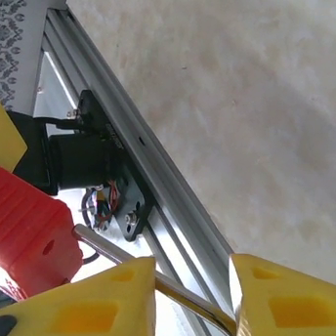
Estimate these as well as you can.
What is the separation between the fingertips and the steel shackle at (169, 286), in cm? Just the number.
0.7
